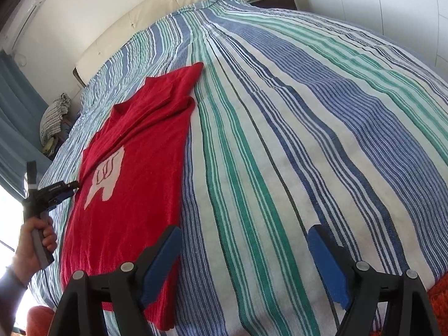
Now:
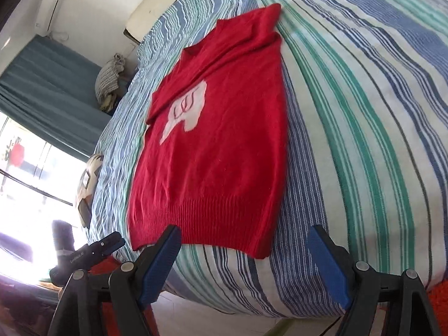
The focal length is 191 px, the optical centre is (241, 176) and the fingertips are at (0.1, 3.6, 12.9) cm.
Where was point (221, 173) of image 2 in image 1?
[127, 251]
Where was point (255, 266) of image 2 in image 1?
[166, 335]
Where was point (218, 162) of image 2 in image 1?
[126, 238]
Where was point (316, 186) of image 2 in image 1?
[205, 268]
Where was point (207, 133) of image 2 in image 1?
[119, 206]
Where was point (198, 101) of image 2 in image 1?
[116, 169]
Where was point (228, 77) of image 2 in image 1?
[141, 145]
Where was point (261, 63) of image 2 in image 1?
[169, 134]
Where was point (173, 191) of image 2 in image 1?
[93, 260]
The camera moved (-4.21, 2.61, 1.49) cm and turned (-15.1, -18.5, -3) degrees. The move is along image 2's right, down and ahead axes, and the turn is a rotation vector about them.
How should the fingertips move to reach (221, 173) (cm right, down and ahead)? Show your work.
Match in image 1: (127, 251)
Lens distortion: too large to triangulate
Estimated depth ≈ 20.1 cm
Right of the camera = (x - centre x) · depth / focal length = (221 - 241) · 20.1 / 191 = -2.1 cm
Down from the camera = (y - centre y) · depth / focal length = (173 - 176) · 20.1 / 191 = -0.3 cm
Offset = (right, down, depth) - fingertips = (-2.1, -0.3, 20.1) - (0.1, 3.6, 12.9) = (-2.2, -3.9, 7.2) cm
Between the fingers? no
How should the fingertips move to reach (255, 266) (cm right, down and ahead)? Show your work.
Match in image 1: (166, 335)
Lens distortion: too large to triangulate
Estimated depth ≈ 15.7 cm
Right of the camera ≈ 1.2 cm
Down from the camera ≈ 8.0 cm
Offset = (right, down, depth) - fingertips = (1.2, 8.0, 15.7) - (0.1, 3.6, 12.9) = (1.1, 4.4, 2.8) cm
Between the fingers? no
